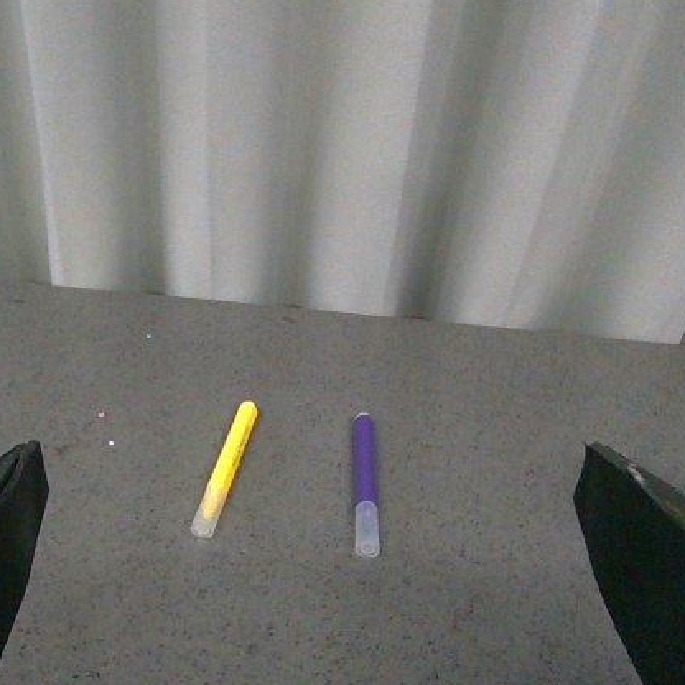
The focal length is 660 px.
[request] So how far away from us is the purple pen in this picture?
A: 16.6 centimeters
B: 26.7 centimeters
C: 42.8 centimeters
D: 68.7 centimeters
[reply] C
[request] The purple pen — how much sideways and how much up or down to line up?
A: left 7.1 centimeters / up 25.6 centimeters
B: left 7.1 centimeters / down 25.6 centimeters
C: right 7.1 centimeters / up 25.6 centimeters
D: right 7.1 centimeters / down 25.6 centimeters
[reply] D
